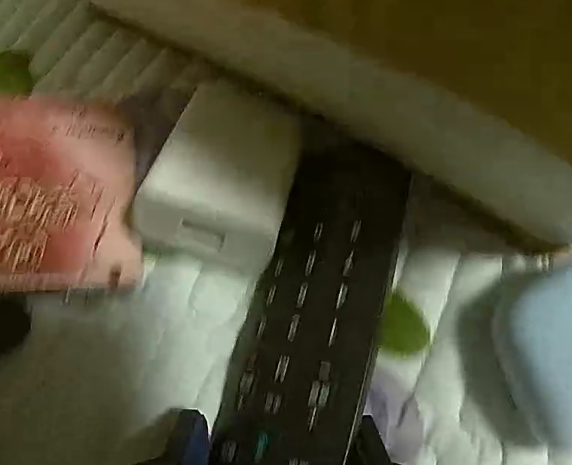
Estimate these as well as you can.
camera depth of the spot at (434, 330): 11.7 cm.
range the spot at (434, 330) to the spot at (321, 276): 3.5 cm.
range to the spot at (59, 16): 17.2 cm.
